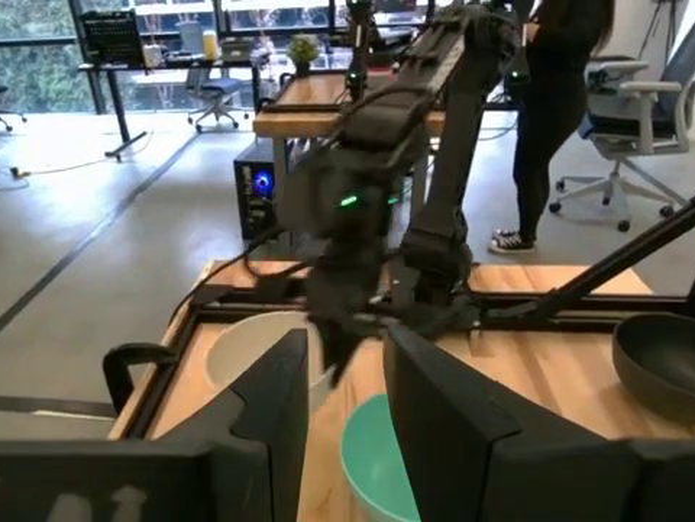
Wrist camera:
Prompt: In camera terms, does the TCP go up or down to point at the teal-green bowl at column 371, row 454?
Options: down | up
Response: down

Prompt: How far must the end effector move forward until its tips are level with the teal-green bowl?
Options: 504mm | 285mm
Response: 285mm

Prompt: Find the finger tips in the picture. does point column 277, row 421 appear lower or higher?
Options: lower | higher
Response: lower

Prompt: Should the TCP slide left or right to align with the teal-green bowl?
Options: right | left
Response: right

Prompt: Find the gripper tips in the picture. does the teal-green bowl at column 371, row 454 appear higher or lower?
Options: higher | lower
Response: lower

